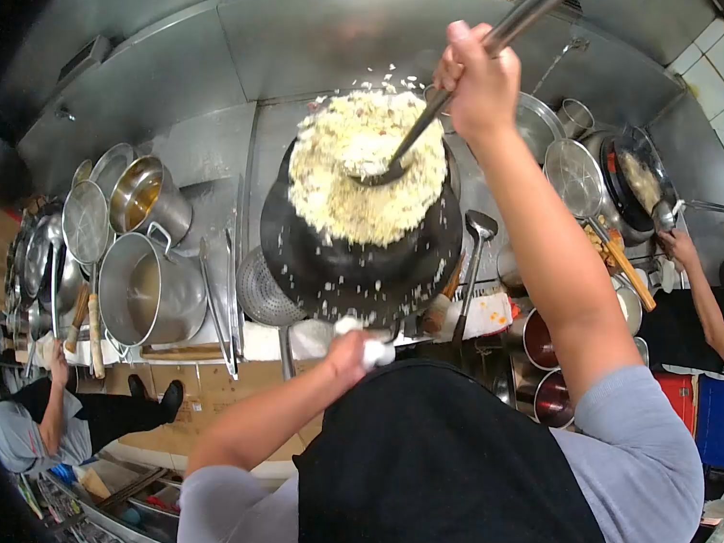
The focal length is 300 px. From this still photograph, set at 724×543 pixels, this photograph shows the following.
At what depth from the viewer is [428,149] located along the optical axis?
59.4cm

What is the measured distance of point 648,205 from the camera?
29.01 inches

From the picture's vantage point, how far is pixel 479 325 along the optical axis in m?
0.759

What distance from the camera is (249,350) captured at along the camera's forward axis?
0.731m

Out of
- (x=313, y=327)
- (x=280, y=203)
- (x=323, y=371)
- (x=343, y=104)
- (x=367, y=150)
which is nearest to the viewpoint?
(x=323, y=371)

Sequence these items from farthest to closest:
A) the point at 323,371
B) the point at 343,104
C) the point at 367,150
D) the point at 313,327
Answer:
the point at 313,327
the point at 367,150
the point at 343,104
the point at 323,371

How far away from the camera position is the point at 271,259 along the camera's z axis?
633 millimetres

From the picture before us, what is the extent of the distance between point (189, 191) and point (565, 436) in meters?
1.099

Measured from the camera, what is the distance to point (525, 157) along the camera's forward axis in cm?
25.0

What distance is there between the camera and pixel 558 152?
2.257 ft

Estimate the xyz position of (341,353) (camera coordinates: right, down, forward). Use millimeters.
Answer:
(-38, 139, 492)

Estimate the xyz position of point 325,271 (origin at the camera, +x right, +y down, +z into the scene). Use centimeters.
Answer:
(-8.8, 0.1, 70.1)

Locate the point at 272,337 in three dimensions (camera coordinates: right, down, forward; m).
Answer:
(-0.238, 0.169, 0.739)

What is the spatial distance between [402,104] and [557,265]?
44.4 centimetres

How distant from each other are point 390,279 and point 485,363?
664 mm

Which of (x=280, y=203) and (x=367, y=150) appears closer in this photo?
(x=367, y=150)

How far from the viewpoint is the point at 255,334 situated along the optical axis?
2.443 ft

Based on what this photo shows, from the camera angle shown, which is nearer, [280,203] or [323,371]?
[323,371]

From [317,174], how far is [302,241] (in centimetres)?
16.1

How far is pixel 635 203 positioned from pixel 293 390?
1.356 m

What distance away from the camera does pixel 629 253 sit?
894mm

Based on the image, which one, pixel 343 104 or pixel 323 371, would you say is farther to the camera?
pixel 343 104

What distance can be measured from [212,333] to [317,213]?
17.79 inches
